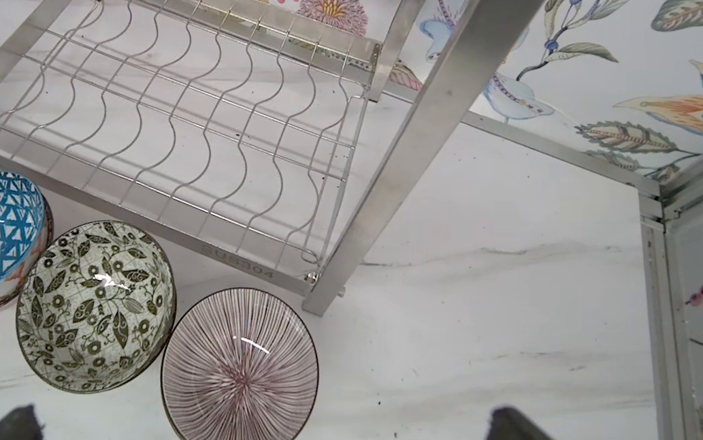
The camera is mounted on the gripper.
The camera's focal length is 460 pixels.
Q1. What's the range from the camera to the point at (609, 0)?
A: 497 millimetres
B: 739 millimetres
A1. A

Q2. depth of the point at (163, 211)
A: 390 millimetres
B: 165 millimetres
C: 253 millimetres
D: 107 millimetres
A2. A

Q3. Does the point at (22, 221) sit beyond the 600 millimetres mark from the camera?
A: Yes
B: No
A3. B

Q4. How far off is the point at (609, 0) from the point at (690, 251)?
A: 304 millimetres
B: 430 millimetres
A4. A

